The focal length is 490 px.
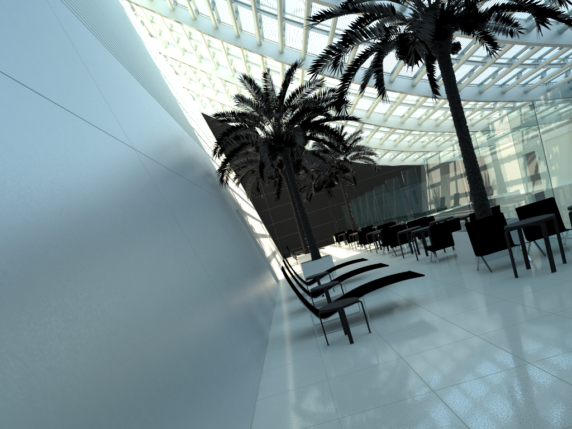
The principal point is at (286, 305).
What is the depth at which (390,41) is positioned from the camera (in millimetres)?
9191

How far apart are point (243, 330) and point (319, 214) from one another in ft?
112

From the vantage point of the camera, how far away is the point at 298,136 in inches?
541

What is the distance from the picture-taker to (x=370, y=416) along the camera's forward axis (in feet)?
12.9

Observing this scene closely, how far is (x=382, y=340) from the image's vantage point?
20.0ft

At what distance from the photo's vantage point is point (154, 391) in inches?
116

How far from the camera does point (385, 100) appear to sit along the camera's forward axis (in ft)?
77.7

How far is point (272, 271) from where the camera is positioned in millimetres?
19648

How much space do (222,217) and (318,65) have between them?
4.10 m

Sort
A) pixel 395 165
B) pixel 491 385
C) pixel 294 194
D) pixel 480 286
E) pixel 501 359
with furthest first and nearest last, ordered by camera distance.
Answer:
pixel 395 165 > pixel 294 194 > pixel 480 286 > pixel 501 359 > pixel 491 385

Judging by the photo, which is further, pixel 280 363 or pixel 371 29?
pixel 371 29

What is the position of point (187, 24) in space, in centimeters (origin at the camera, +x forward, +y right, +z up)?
(2029, -411, 1170)

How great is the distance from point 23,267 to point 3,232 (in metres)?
0.19

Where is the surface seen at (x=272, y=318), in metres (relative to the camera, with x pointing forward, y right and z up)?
(10.62, -0.29, -0.28)

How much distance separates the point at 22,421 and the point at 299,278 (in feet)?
35.7

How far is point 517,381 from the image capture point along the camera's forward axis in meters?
3.76

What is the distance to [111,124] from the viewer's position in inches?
225

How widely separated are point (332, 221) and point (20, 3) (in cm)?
3590

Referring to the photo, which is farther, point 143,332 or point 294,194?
point 294,194

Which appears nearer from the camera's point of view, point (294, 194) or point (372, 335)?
point (372, 335)

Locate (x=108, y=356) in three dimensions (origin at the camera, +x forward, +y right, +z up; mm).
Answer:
(2614, -955, -277)

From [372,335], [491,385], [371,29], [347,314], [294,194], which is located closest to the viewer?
[491,385]

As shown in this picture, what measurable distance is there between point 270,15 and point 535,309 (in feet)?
53.6
